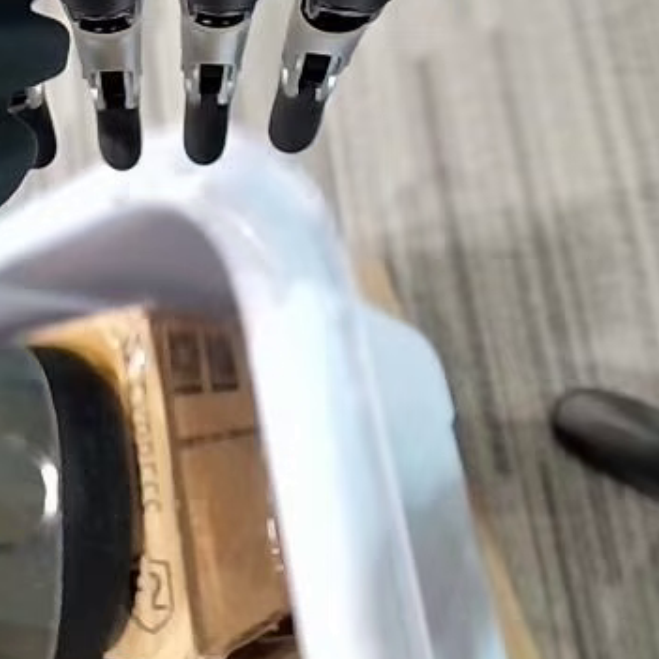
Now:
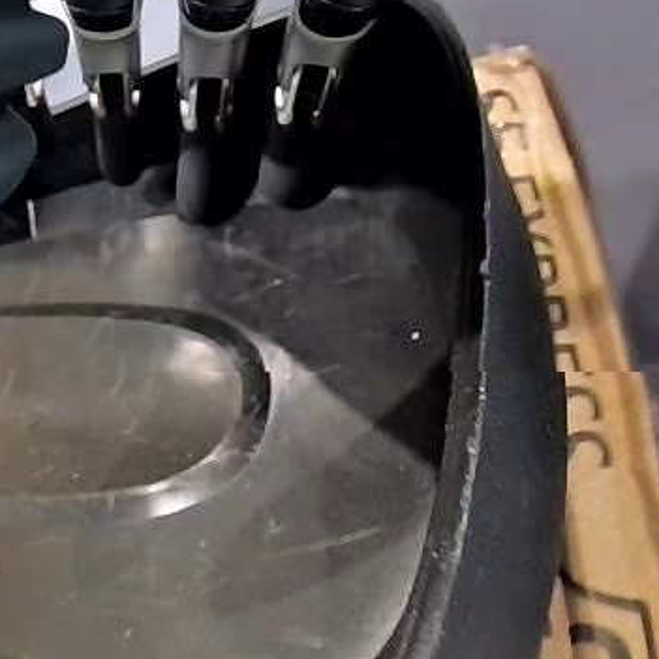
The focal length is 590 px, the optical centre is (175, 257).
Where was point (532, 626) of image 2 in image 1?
[122, 612]
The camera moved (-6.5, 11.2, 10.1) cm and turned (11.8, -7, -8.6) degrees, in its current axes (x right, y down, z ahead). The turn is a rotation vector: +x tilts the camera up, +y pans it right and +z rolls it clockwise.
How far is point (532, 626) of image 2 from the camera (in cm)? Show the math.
Same point in image 1: (122, 612)
Lens distortion: small
With the camera's turn undone = (122, 612) rotated by (-11.8, 7, 8.6) degrees = (121, 789)
Disparity in x = 121 - 532 = -411 px
Pixels from centre = 121 - 175 = -54 px
Depth = (focal length · move right - pixels from centre · move ahead) / disparity = (590 · (-6.5) - (-54) · 10.1) / (-411) = (-3835 - (-545.4)) / (-411) = -3289.6 / (-411) = 8.0 cm
